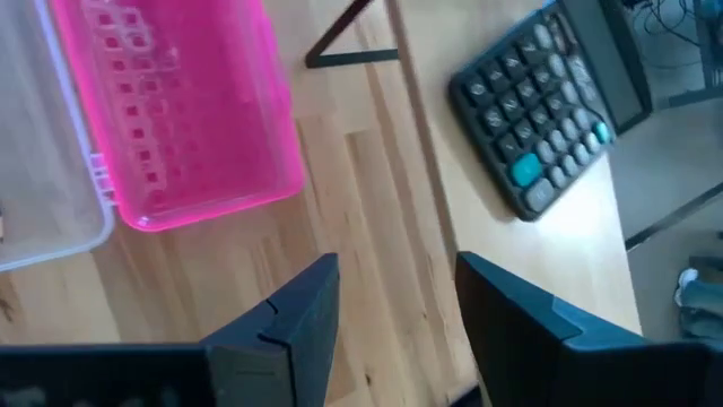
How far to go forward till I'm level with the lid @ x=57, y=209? 13.5 centimetres in the pointing direction.
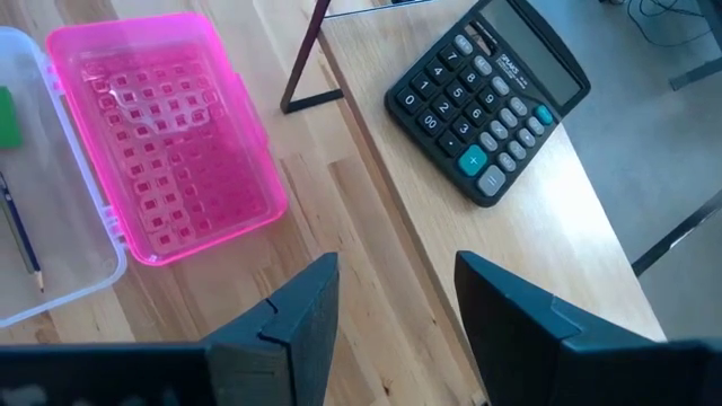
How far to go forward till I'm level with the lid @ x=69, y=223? 17.9 centimetres in the pointing direction.
